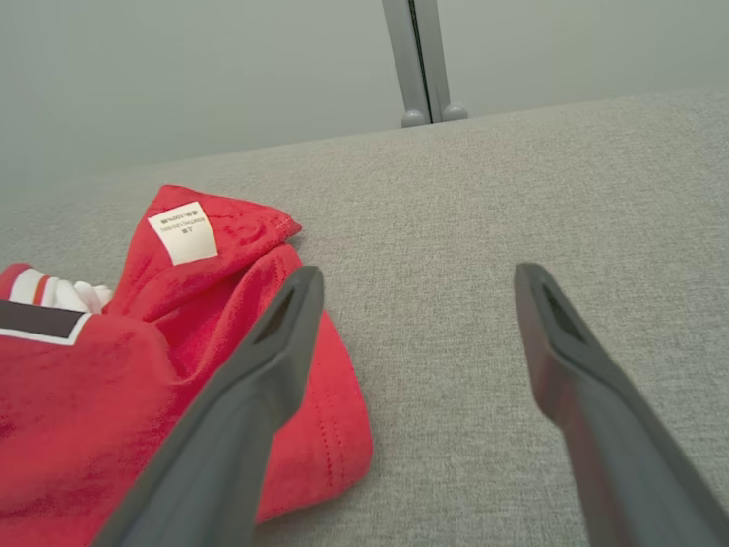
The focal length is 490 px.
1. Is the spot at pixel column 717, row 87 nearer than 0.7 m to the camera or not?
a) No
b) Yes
b) Yes
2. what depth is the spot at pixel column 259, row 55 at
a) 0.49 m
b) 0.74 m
b) 0.74 m
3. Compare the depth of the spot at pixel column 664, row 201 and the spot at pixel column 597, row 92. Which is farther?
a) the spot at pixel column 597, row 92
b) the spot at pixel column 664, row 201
a) the spot at pixel column 597, row 92
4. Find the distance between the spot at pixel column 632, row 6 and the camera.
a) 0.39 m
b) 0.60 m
b) 0.60 m
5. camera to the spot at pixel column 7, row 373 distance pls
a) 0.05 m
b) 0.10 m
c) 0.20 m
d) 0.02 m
c) 0.20 m
